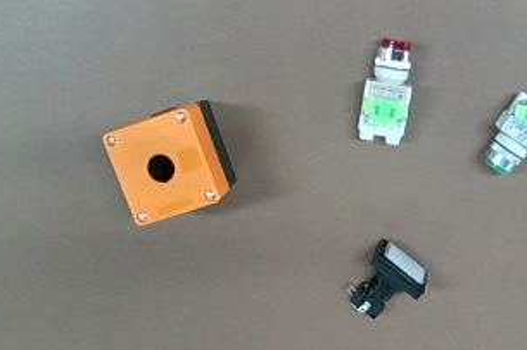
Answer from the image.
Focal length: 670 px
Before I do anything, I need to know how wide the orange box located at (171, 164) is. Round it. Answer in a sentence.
Edge to edge, the orange box located at (171, 164) spans 9 cm.

